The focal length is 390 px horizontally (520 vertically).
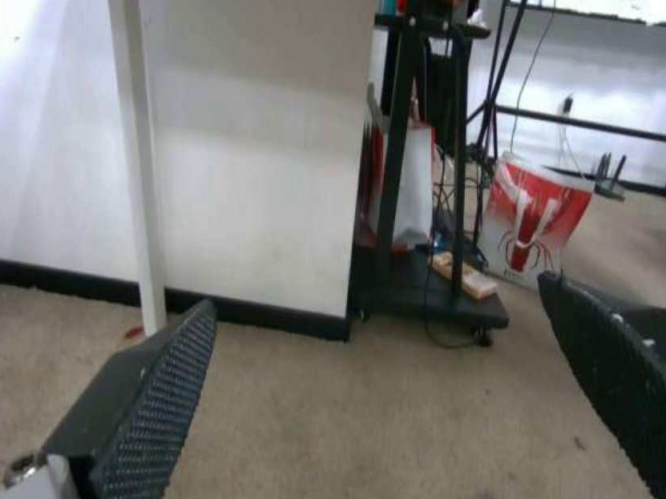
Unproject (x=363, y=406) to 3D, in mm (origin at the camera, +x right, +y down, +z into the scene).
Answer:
(64, 240, 782)

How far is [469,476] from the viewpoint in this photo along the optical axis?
2.220 ft

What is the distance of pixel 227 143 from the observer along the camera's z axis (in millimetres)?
826

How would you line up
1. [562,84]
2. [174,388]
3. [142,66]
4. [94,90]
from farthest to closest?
[562,84] > [94,90] > [142,66] > [174,388]

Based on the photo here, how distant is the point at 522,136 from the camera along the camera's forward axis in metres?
2.817

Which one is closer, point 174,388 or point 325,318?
point 174,388

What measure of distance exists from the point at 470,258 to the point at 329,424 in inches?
26.39

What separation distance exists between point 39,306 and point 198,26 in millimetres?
607

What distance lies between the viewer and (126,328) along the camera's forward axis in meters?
0.878

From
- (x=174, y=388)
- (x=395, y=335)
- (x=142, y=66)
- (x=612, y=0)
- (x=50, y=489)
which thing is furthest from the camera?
(x=612, y=0)

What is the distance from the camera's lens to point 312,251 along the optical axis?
885 mm

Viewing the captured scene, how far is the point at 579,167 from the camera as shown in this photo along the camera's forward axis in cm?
285.1

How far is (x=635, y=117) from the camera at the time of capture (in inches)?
107.00

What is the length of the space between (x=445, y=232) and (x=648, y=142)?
2.447 metres

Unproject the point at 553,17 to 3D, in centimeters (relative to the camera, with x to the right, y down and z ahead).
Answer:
(146.3, -115.3, 256.9)

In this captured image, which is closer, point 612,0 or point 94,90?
point 94,90

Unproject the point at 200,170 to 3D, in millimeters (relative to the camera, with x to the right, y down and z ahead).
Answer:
(-280, -125, 846)

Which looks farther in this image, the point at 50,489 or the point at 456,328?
the point at 456,328

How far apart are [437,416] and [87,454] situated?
31.31 inches

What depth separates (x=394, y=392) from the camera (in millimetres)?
823

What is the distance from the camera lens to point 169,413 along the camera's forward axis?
0.289 feet

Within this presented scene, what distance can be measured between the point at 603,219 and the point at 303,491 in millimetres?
2283

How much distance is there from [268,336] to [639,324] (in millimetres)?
880
